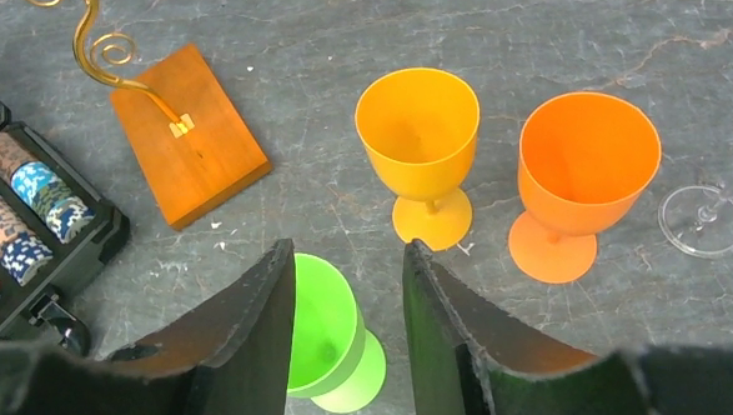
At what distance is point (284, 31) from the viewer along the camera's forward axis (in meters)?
0.65

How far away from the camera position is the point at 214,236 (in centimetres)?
54.6

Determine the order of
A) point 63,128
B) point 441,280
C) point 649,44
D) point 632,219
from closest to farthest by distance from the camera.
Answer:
point 441,280
point 632,219
point 649,44
point 63,128

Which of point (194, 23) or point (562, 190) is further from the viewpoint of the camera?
point (194, 23)

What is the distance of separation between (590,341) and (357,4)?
45.8 cm

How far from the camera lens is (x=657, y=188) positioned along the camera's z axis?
49.0 cm

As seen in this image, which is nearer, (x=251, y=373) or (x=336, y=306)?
(x=251, y=373)

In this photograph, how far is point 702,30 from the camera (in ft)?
1.82

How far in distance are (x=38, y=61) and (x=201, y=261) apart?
1.361 ft

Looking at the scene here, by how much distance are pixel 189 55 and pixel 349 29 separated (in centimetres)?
19.4

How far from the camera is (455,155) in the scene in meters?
0.35

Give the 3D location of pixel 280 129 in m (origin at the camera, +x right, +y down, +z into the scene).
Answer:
(-0.095, -0.086, 0.590)

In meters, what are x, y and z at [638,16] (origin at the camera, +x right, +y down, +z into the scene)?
(0.293, -0.205, 0.576)

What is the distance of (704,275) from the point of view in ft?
1.48

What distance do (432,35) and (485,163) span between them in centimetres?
17.8

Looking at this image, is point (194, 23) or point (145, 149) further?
point (194, 23)

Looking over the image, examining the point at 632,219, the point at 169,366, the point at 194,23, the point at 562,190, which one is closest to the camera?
the point at 169,366

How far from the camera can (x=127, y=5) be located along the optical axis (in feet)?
2.39

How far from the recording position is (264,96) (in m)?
0.61

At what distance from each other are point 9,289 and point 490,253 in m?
0.45

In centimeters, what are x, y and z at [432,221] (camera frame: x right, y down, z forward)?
(6.2, 1.3, 51.0)

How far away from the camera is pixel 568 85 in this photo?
1.813 ft

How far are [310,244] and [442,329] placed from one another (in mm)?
443
